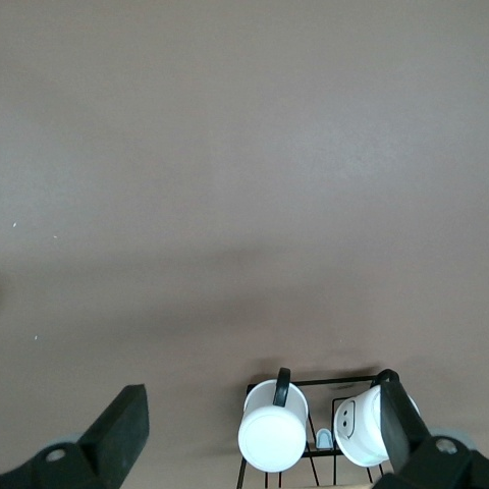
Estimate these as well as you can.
by how far is the cup @ (275, 408) above or below the gripper axis in the wrist cam image
Give it in inches. Round it. Reply in plain English.
That's 7 in down, gripper frame.
Teleop check — nudging the hand 7 in forward, would it still be short of the cup @ (275, 408)? Answer yes or no.
Yes.
